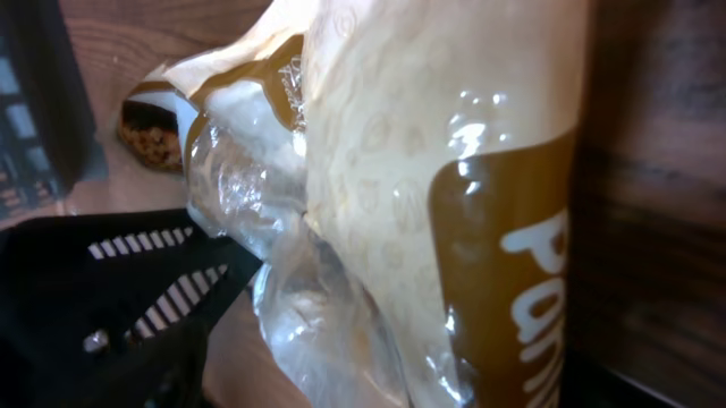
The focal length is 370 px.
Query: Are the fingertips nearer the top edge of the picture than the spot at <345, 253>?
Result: No.
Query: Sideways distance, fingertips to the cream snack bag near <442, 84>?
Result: Right by 13 millimeters.
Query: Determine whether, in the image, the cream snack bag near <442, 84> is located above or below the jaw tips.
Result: Above.
